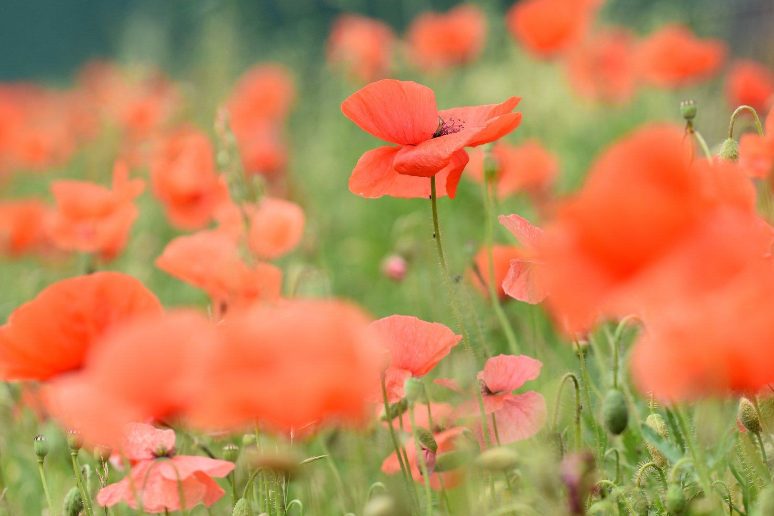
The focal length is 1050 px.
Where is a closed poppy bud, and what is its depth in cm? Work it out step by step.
Pixel: (615, 412)
Opposite edges: (614, 389), (616, 435)
Size in the image = sqrt((616 - 614)^2 + (435 - 389)^2) = 46 px
Physical size ≈ 1.8 cm
Depth = focal length * physical size / size in the image = 1050 * 1.8 / 46 = 41.1 cm
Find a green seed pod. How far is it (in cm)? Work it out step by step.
Pixel: (661, 432)
Opposite edges: (655, 414), (659, 467)
Size in the image = sqrt((659 - 655)^2 + (467 - 414)^2) = 53 px
Physical size ≈ 2.3 cm
Depth = focal length * physical size / size in the image = 1050 * 2.3 / 53 = 45.6 cm
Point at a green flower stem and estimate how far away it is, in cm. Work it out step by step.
Pixel: (456, 310)
Opposite edges: (430, 178), (489, 447)
Size in the image = sqrt((489 - 430)^2 + (447 - 178)^2) = 275 px
Physical size ≈ 11.6 cm
Depth = focal length * physical size / size in the image = 1050 * 11.6 / 275 = 44.3 cm
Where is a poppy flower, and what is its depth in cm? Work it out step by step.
Pixel: (289, 365)
Opposite edges: (206, 390), (378, 342)
Size in the image = sqrt((378 - 206)^2 + (390 - 342)^2) = 179 px
Physical size ≈ 5.5 cm
Depth = focal length * physical size / size in the image = 1050 * 5.5 / 179 = 32.3 cm
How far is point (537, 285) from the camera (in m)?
0.456
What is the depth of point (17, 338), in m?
0.411
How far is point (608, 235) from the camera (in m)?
0.322
